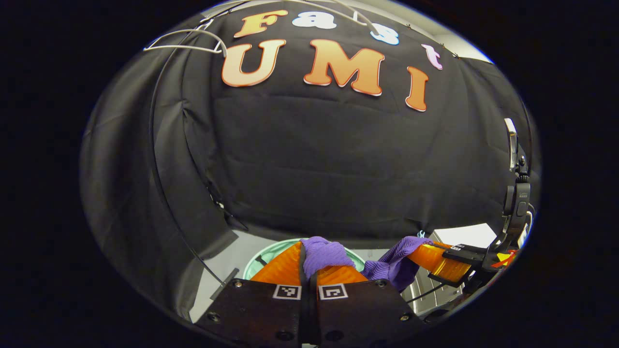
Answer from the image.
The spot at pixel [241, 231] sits 872 mm from the camera.
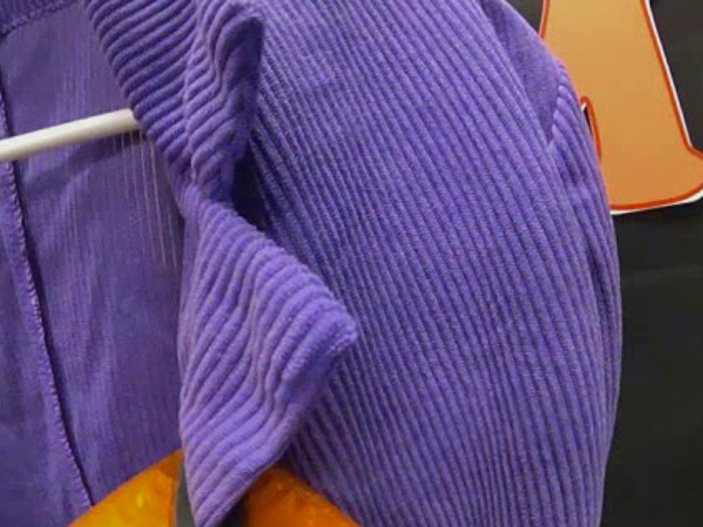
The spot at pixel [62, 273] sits 155 mm from the camera.
